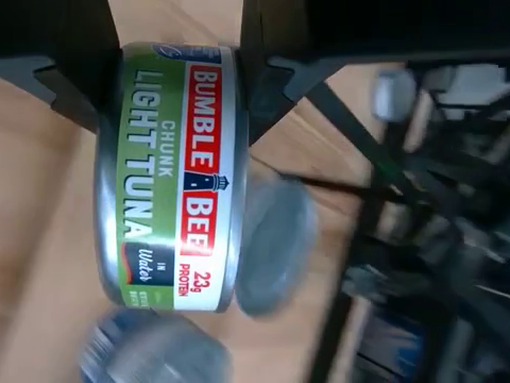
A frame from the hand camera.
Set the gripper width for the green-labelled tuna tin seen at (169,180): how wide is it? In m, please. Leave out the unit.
0.034
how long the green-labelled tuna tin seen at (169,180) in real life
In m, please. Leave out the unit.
0.069
